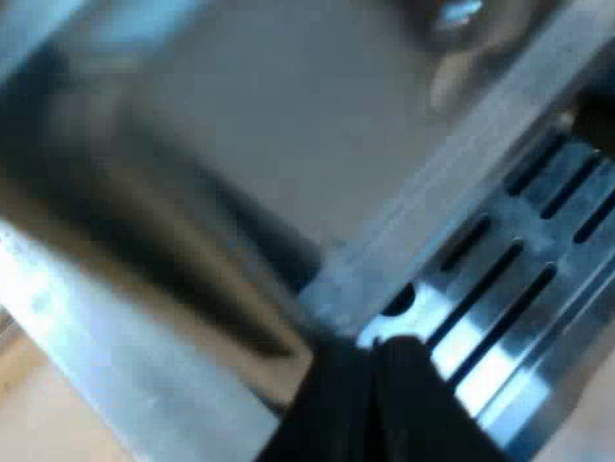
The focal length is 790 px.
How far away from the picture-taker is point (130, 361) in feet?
1.08

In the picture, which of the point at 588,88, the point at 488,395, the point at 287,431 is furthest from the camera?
the point at 488,395

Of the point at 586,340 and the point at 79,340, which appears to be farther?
the point at 79,340

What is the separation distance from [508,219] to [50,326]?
0.640 feet

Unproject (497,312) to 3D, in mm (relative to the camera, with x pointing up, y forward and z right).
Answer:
(-31, 298, 72)

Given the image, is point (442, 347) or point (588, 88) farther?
point (442, 347)

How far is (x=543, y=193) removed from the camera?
0.31 m

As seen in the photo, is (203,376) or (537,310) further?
(203,376)

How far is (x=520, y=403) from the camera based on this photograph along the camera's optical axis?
0.945 ft

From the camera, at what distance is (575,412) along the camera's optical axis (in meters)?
0.33

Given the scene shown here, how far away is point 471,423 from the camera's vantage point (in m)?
0.09

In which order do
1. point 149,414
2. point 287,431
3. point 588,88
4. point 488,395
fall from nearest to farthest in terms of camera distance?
point 287,431 < point 588,88 < point 488,395 < point 149,414

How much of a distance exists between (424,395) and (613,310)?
223 mm

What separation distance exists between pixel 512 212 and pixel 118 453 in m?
0.21

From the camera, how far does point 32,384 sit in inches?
15.44

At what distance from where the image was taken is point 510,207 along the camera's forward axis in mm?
311

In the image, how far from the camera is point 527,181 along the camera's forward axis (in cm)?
31.3

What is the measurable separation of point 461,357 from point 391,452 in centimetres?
21.5

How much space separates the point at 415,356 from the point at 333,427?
0.80 inches

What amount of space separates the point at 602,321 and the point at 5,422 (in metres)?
0.28

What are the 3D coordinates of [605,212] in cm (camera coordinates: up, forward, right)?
(0.7, 30.3, 11.5)

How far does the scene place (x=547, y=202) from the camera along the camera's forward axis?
30.9 centimetres

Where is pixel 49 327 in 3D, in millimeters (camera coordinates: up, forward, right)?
(-41, 343, -108)
